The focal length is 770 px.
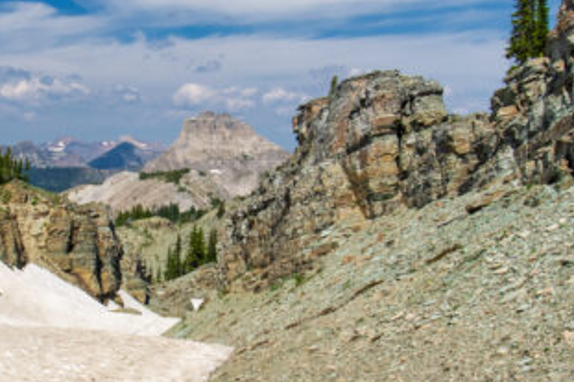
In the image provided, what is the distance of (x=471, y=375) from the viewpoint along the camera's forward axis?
731 inches

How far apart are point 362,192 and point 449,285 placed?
57.4 feet

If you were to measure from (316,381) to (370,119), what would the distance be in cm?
2348

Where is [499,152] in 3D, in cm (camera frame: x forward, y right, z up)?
(3679, 931, 169)

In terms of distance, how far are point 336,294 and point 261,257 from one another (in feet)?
45.7

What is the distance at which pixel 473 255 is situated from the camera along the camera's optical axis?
26127 mm

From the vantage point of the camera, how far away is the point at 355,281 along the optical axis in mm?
31239

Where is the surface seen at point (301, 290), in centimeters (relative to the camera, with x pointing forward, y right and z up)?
(3502, 54, -452)

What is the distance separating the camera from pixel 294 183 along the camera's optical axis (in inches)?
1756

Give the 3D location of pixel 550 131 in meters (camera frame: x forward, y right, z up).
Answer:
(33.57, 10.46, 2.35)

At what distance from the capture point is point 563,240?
2355cm

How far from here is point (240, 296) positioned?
42825 mm

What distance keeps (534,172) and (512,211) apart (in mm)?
3354

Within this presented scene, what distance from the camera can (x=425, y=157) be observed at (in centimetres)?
4021

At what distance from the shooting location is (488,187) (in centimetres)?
3457

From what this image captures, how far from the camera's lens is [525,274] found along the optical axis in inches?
896

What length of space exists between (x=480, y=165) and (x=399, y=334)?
16539 mm

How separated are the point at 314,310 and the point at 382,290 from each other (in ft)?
12.8
